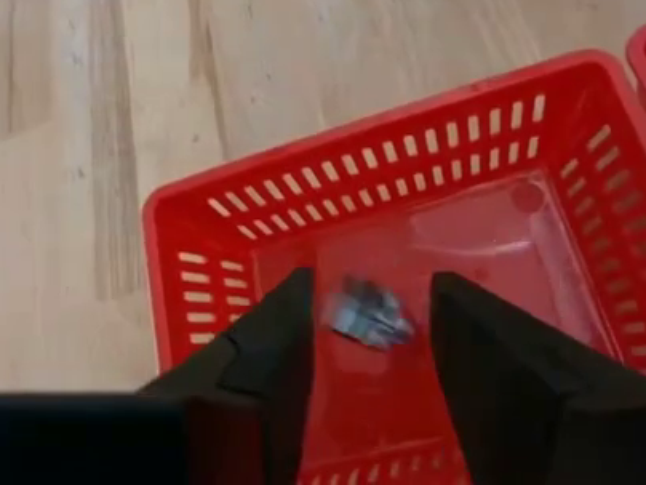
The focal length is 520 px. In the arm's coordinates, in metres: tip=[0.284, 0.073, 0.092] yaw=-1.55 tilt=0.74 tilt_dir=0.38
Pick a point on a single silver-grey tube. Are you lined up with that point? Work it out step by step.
Single silver-grey tube: at (368, 314)
Spot straight below the gripper: (424, 324)
Gap right in the picture ≈ -0.019 m
Gap up in the picture ≈ 0.003 m
Picture right, in the arm's axes = (cos(yaw), sin(yaw)) = (cos(-1.55), sin(-1.55)) = (0.021, -1.000)
Picture up, in the arm's axes = (-sin(yaw), cos(yaw)) = (1.000, 0.021)
Move = gap right × picture right + gap up × picture up = -0.019 × (0.021, -1.000) + 0.003 × (1.000, 0.021) = (0.003, 0.019) m
Target = tip + move = (0.284, 0.073) + (0.003, 0.019) = (0.287, 0.092) m
Length of the move = √(0.003² + 0.019²) = 0.019 m
Lined up (within 0.02 m)? 0.019 < 0.02, so yes
